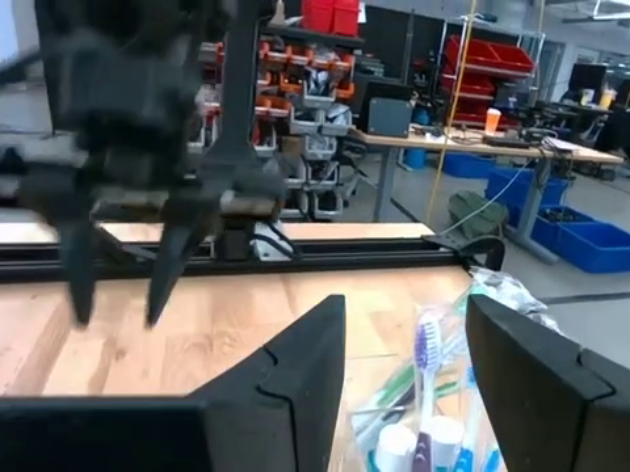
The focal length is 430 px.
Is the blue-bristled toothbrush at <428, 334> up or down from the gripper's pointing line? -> down
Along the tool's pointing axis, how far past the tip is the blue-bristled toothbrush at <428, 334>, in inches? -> 4.1 inches
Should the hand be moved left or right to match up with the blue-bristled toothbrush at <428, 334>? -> right
